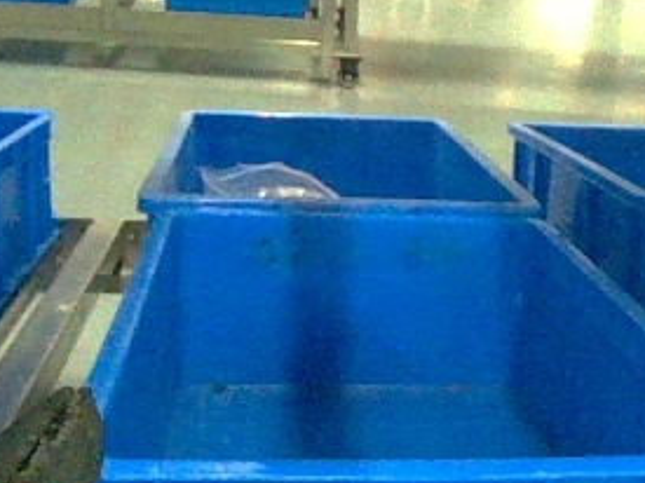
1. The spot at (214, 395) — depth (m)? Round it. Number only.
0.81
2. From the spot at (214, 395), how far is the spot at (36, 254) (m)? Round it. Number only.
0.41
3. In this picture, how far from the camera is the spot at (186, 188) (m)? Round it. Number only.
0.97
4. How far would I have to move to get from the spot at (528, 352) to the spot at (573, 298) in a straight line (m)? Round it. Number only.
0.11
